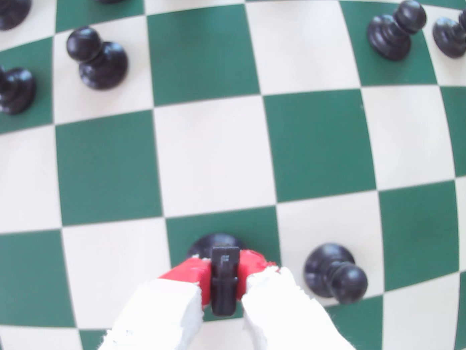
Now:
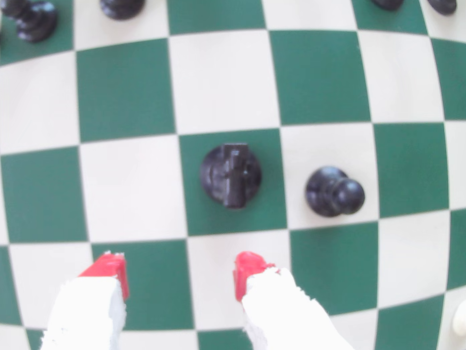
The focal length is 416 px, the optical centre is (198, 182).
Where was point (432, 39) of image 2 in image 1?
[442, 88]
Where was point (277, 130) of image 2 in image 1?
[273, 207]
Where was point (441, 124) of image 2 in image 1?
[452, 182]
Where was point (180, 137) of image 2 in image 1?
[167, 220]
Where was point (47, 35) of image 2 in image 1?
[26, 106]
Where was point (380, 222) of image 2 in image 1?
[385, 296]
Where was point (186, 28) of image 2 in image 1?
[172, 98]
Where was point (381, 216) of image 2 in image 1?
[386, 289]
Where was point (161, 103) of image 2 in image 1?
[146, 183]
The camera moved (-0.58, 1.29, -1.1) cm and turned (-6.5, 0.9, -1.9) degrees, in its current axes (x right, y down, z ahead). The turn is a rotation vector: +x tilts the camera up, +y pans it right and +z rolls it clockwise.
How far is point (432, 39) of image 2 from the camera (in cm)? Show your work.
Match in image 1: (442, 88)
Lens distortion: too large to triangulate
Depth: about 14.1 cm
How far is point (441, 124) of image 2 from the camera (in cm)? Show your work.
Match in image 1: (452, 182)
Lens distortion: too large to triangulate
Depth: about 14.2 cm
